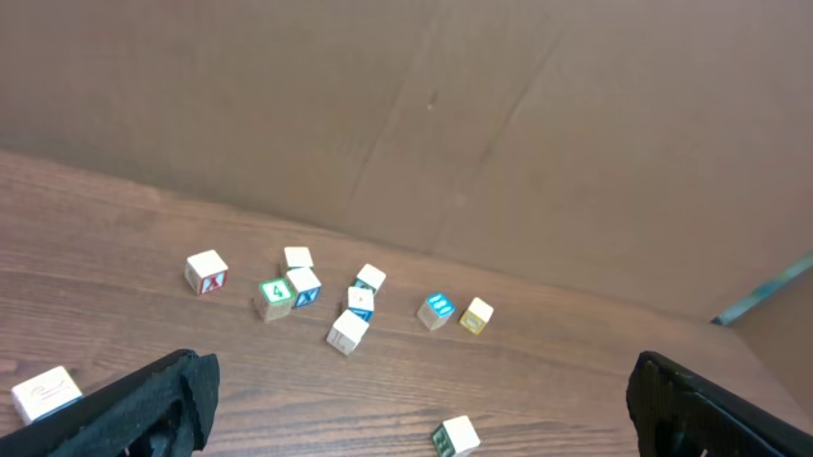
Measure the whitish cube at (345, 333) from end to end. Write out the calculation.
True span ~ 4.2 cm
Endpoints: (335, 348), (358, 316)
Apparent span = sqrt((358 - 335)**2 + (348 - 316)**2) = 39 px
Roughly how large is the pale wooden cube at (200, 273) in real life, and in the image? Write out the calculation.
True span ~ 4.3 cm
Endpoints: (186, 278), (226, 265)
Apparent span = sqrt((226 - 186)**2 + (278 - 265)**2) = 42 px
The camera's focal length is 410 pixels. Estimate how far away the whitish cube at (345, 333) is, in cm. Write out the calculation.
Depth = focal length * true span / apparent span = 410 * 4.2 / 39 = 44.2 cm
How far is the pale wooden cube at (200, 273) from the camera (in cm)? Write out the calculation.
Depth = focal length * true span / apparent span = 410 * 4.3 / 42 = 42.0 cm
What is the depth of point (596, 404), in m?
0.550
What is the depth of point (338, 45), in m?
0.446
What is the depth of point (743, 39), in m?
0.485
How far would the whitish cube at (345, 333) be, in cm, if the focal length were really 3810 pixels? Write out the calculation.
Depth = focal length * true span / apparent span = 3810 * 4.2 / 39 = 410.3 cm
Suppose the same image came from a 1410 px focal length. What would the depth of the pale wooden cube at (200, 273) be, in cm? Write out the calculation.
Depth = focal length * true span / apparent span = 1410 * 4.3 / 42 = 144.4 cm
